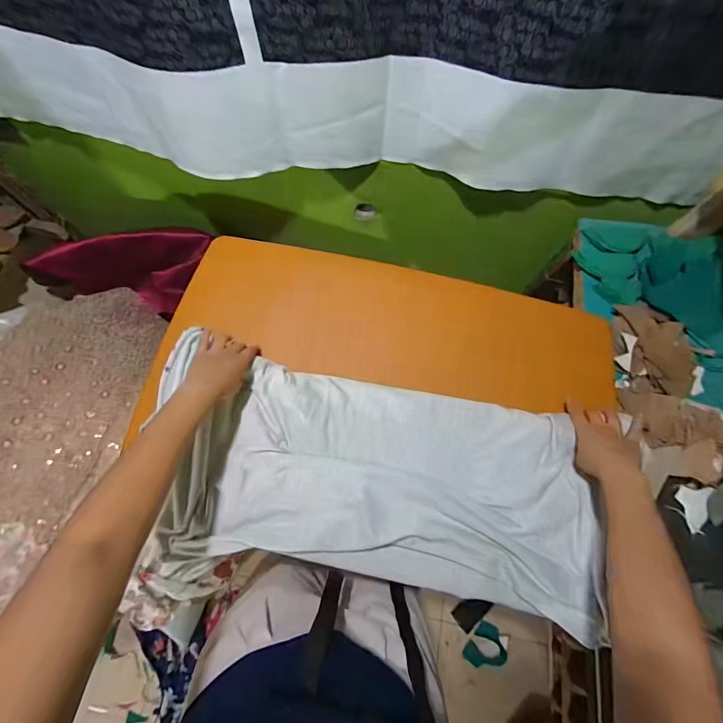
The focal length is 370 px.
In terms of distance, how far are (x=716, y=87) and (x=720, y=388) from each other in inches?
20.60

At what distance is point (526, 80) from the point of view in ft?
1.965

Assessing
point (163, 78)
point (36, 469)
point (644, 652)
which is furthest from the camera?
point (163, 78)

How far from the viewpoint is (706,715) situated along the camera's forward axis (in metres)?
0.261

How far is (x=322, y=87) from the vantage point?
0.669 m

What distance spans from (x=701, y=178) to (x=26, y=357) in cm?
138.0

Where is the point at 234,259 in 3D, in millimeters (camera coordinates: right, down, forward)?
(-243, -195, 685)

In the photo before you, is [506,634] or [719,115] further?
[506,634]

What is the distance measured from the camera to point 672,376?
718 millimetres

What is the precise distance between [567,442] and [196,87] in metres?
0.929

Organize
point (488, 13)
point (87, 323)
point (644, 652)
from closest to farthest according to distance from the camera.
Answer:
point (644, 652)
point (488, 13)
point (87, 323)

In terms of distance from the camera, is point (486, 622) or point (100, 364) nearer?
point (100, 364)

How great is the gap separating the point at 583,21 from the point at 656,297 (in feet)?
1.732

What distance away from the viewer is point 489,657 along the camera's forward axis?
1.135 m

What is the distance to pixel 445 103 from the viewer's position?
68.1cm

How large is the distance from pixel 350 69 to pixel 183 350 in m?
0.576

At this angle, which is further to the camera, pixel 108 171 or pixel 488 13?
pixel 108 171

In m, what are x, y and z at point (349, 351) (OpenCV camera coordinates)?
(-0.028, -0.024, 0.799)

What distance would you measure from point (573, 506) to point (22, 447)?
35.03 inches

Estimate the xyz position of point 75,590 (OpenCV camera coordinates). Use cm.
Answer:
(-21.3, 16.9, 27.6)

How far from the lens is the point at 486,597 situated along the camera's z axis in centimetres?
52.4

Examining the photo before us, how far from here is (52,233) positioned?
1.300 metres

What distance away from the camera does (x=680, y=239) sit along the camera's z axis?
777mm
